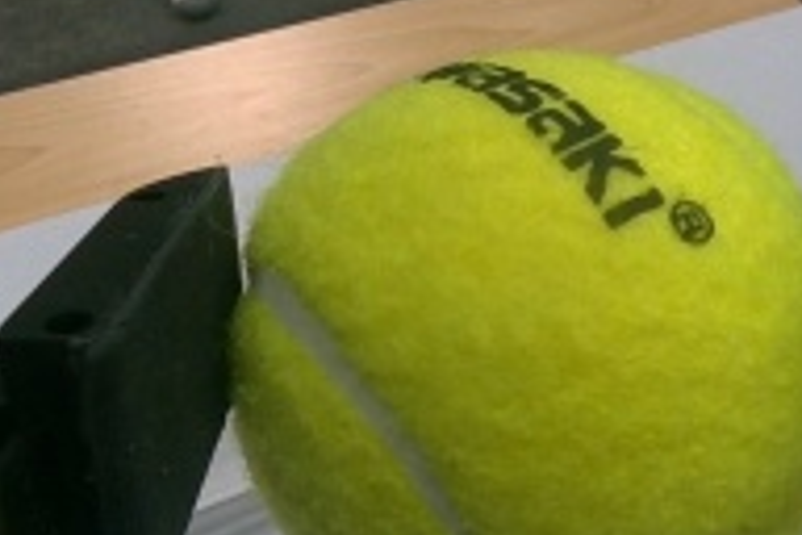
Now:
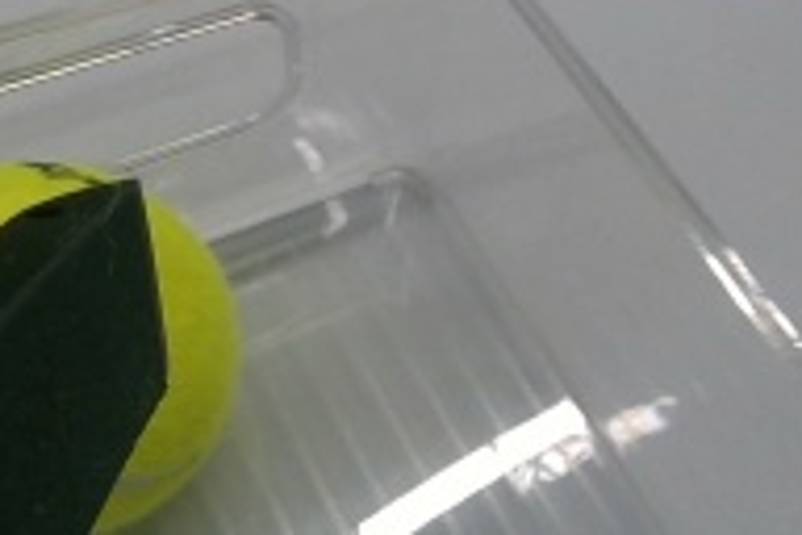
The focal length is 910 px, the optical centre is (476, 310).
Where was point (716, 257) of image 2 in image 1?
hidden
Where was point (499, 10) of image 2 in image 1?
hidden
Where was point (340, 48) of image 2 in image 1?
hidden
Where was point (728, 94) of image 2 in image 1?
hidden
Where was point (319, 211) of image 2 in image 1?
hidden
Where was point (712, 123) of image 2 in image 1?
hidden
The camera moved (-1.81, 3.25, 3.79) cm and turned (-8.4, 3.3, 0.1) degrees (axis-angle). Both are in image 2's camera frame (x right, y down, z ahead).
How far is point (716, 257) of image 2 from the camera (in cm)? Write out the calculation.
In image 1: hidden, so can't triangulate
Depth by eye: about 23.3 cm
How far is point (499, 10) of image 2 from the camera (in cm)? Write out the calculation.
In image 1: hidden, so can't triangulate
Depth by eye: about 26.9 cm
